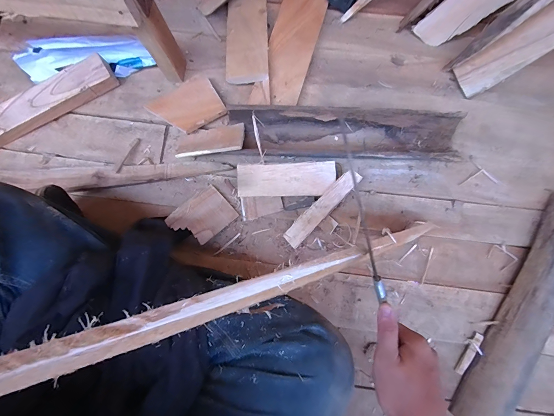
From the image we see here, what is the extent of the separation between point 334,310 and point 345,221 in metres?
0.161

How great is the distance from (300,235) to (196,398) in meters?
0.289

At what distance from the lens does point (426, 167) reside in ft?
1.817

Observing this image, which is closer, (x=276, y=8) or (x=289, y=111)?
(x=289, y=111)

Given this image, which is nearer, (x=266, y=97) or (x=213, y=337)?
(x=213, y=337)

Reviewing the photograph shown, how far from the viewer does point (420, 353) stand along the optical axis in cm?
29.3

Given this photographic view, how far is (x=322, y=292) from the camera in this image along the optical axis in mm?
511

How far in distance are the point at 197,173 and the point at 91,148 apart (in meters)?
0.230

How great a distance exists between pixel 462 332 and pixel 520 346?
0.080m

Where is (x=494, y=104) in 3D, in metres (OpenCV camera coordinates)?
(0.440, -0.210, 0.578)

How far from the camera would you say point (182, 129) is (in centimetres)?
55.8

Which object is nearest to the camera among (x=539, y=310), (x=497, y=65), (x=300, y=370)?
(x=300, y=370)

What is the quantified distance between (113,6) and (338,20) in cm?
43.7

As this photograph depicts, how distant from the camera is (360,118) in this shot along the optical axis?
529 millimetres

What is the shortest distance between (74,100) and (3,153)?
0.591 feet

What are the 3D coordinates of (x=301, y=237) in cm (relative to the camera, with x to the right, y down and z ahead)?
(4.4, 5.4, 52.0)

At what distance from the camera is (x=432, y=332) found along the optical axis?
0.486 metres

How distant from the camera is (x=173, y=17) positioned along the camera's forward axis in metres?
0.604

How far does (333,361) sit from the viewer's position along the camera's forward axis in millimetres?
319

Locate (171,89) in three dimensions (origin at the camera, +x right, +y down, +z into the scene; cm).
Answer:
(-22.1, -24.7, 59.5)

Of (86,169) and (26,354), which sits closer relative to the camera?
(26,354)

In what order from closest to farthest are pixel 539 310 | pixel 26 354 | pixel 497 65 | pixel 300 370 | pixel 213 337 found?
pixel 26 354
pixel 300 370
pixel 213 337
pixel 539 310
pixel 497 65

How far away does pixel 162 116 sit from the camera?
1.852 ft
